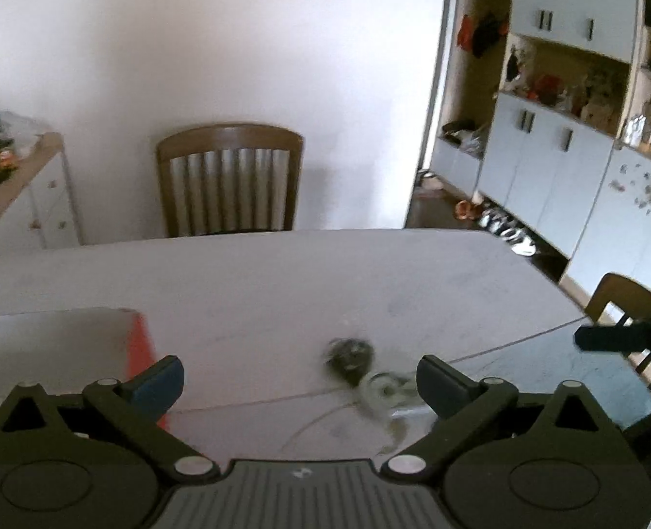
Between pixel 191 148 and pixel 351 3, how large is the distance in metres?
0.679

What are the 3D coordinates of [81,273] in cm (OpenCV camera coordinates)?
(-33.3, 1.1, 41.7)

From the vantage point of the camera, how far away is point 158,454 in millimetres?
58

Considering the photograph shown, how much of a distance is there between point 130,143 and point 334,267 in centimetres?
84.0

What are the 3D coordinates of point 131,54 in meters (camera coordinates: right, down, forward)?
(-0.542, -0.608, 0.802)

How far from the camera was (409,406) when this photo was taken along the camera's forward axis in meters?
0.309

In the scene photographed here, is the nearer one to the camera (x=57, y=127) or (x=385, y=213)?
(x=57, y=127)

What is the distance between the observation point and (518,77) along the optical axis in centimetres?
207.7

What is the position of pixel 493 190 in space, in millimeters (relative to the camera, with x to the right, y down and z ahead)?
(1216, -536, 2396)

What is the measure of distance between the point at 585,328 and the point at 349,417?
0.213 m

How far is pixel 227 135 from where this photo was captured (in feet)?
3.201

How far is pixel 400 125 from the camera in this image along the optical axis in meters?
1.244

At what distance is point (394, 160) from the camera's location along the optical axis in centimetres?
132.1

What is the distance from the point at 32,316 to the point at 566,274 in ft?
7.797

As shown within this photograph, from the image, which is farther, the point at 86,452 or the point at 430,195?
the point at 430,195

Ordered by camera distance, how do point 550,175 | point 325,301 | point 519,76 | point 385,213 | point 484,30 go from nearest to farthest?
point 325,301 < point 385,213 < point 550,175 < point 519,76 < point 484,30

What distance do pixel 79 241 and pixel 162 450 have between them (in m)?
1.247

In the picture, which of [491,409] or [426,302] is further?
[426,302]

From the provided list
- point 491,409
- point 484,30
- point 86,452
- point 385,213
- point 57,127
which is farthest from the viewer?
point 484,30

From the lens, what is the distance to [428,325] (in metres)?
0.426

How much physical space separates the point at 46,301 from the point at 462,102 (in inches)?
125.23

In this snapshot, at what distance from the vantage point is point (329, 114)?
113.3 cm

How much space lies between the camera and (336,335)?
0.394 meters
